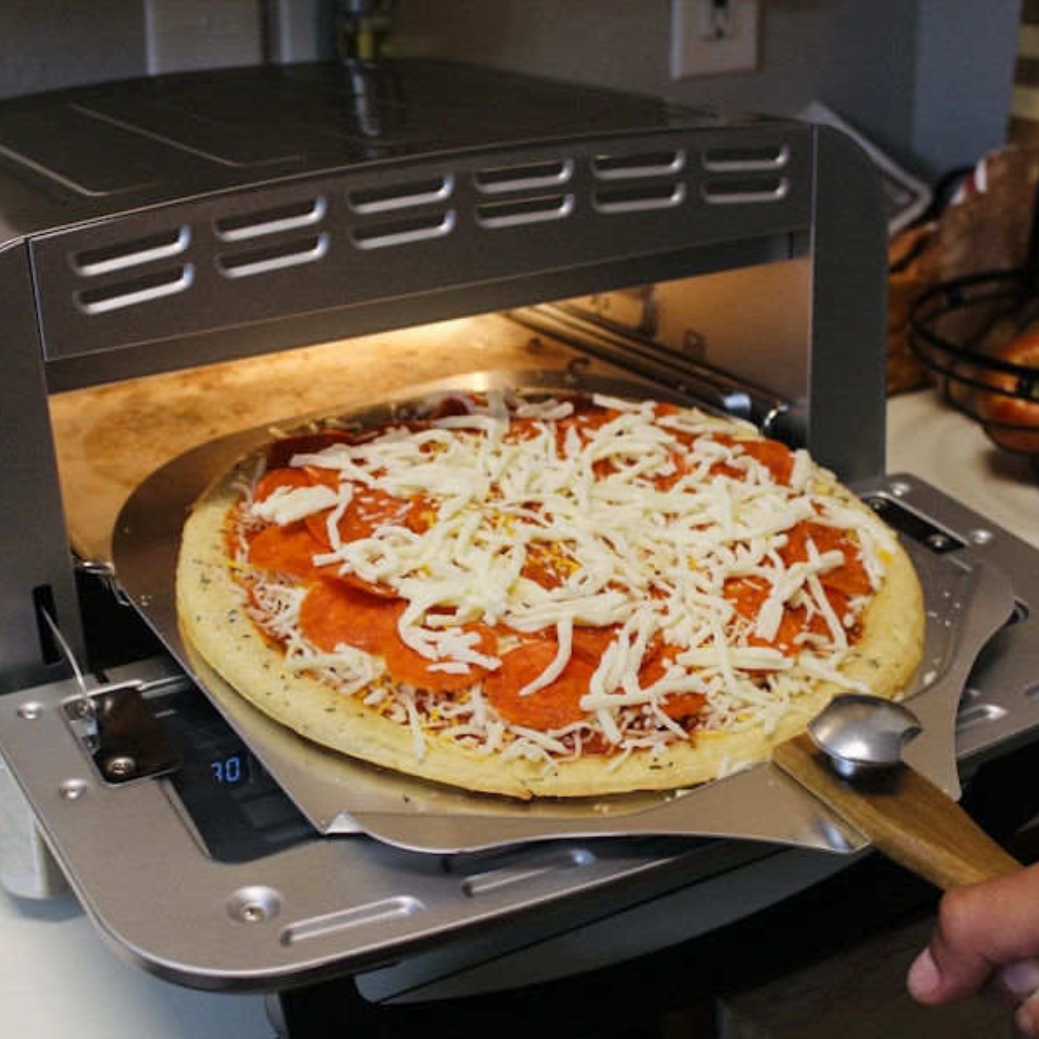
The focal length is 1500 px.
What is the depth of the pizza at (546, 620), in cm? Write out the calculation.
Endpoints: (174, 597), (923, 597)
Actual span ≈ 34.0 cm
Span in pixels = 923 − 174 = 749 px
Depth = focal length × actual span ÷ span in pixels = 1500 × 34.0 ÷ 749 = 68.1 cm
